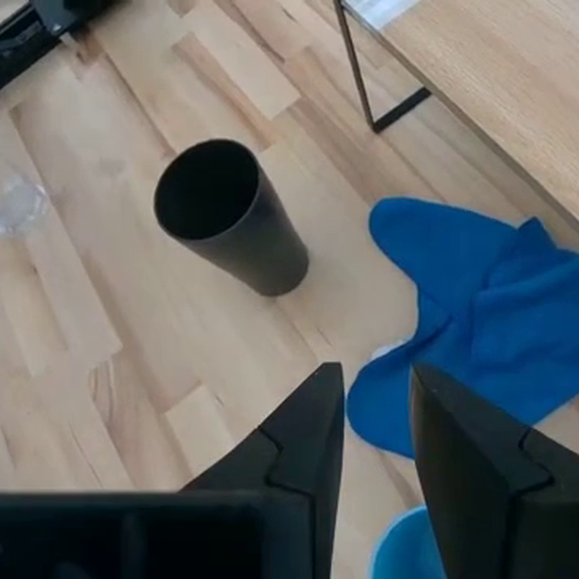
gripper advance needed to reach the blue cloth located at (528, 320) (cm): 24.0
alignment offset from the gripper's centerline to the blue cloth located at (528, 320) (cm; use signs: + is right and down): (12.4, 9.1)
